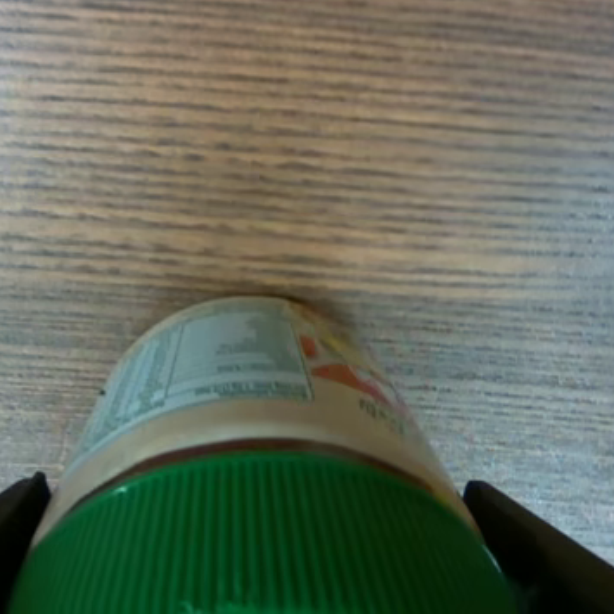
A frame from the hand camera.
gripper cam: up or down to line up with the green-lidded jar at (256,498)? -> up
